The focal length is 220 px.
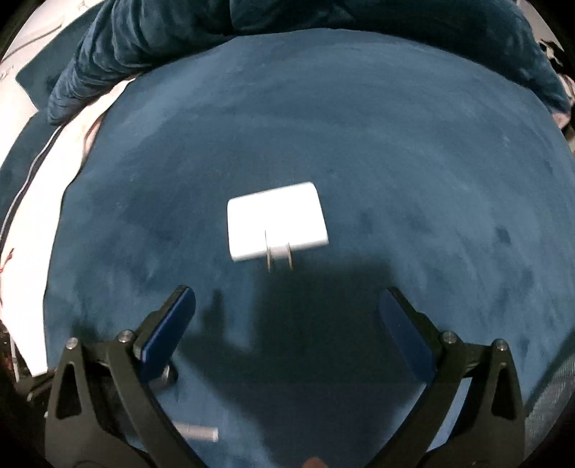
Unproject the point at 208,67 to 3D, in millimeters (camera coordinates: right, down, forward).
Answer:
(-132, -281, 287)

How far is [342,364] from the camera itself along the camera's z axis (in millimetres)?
115

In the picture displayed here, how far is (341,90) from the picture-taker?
206mm

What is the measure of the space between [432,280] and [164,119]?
1.132ft

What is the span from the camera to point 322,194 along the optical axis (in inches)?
6.29

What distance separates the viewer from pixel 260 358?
12.3 cm

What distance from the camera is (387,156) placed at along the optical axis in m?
0.164

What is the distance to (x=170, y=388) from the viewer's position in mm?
118

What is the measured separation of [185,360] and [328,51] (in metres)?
0.410

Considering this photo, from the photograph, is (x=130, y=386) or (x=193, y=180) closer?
(x=130, y=386)

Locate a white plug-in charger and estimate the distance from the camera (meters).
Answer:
[276, 219], 0.149 meters

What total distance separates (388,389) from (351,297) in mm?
69

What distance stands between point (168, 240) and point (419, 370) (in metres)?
0.188

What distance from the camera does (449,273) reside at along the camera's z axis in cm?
12.1

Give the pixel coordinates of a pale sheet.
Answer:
(35, 216)

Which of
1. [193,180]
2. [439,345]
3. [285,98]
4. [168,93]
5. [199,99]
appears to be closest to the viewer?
[439,345]

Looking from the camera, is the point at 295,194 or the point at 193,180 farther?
the point at 193,180

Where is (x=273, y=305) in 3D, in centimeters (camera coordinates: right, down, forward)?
(-0.7, 4.8, 13.6)

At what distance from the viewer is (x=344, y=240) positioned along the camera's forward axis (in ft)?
0.474

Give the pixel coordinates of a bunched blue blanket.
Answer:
(143, 36)
